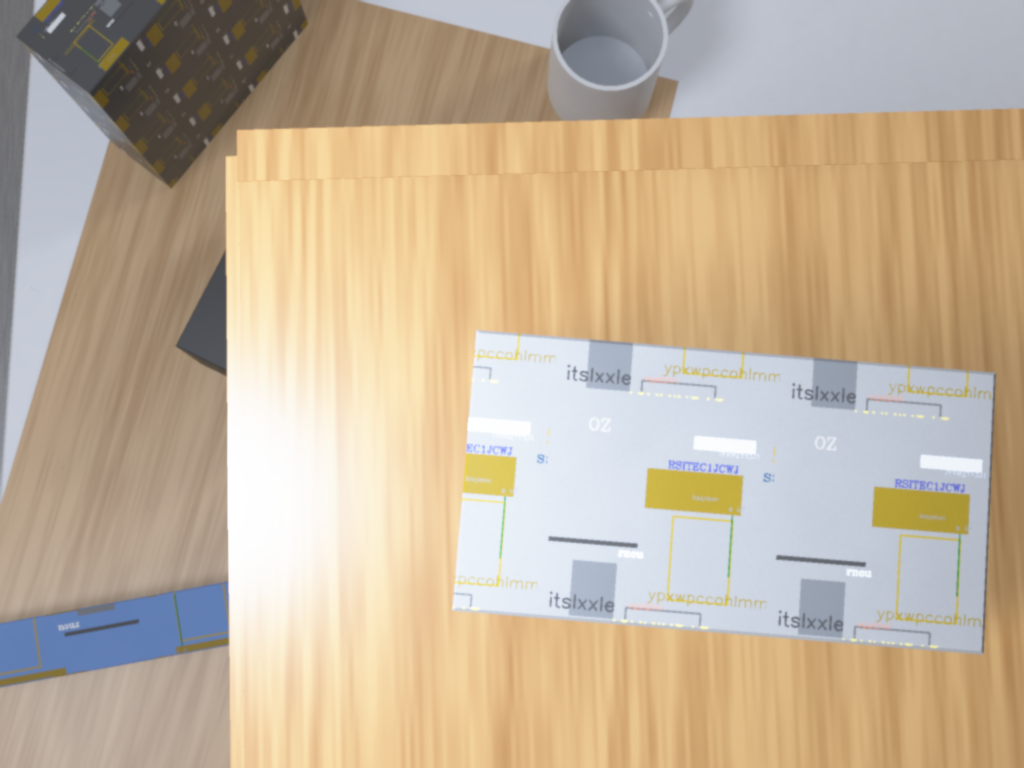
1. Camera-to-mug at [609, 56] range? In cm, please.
111.6cm
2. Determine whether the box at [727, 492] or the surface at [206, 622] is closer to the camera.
the box at [727, 492]
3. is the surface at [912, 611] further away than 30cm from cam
yes
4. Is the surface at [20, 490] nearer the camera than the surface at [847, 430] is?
no
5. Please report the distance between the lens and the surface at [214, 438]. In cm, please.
108.4cm
